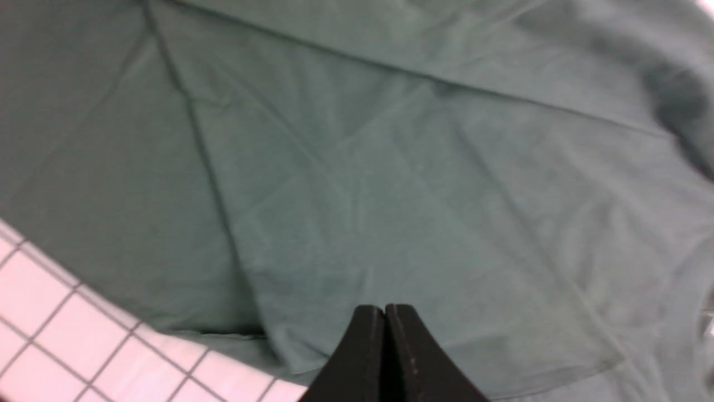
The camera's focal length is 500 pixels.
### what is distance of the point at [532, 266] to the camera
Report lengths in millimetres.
about 371 millimetres

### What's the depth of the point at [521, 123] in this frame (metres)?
about 0.387 metres

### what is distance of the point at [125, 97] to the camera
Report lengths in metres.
about 0.360 metres

